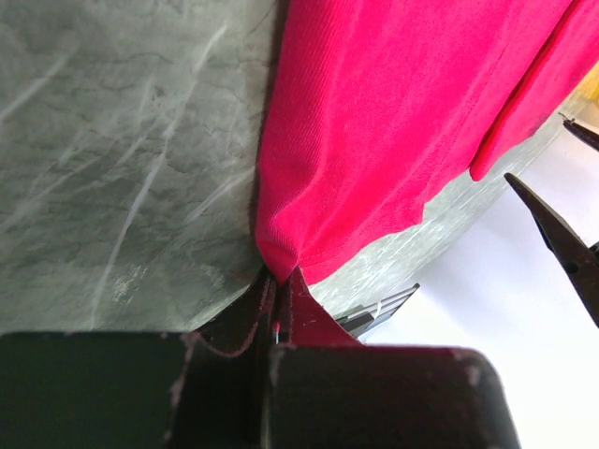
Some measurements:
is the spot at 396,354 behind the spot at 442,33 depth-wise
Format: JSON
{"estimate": false}
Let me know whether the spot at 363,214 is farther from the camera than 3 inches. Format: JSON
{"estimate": true}
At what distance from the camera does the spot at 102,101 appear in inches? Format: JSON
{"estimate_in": 2.4}
